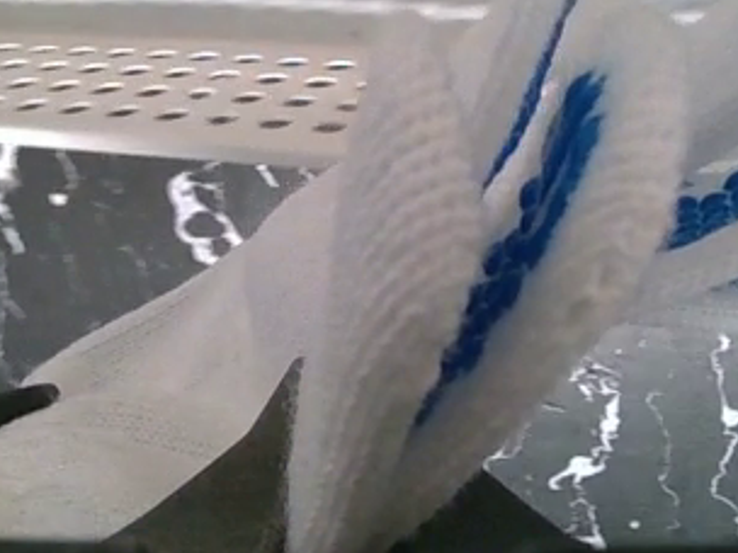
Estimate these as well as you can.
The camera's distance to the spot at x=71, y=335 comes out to 39.8 cm.
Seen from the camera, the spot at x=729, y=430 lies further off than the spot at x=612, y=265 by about 25.0 cm.
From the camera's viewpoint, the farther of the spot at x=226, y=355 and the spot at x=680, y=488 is the spot at x=680, y=488.
